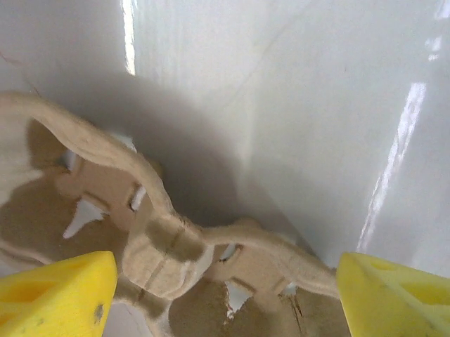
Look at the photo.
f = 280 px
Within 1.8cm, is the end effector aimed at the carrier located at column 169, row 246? No
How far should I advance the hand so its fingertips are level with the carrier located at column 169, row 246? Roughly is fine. Approximately 3cm
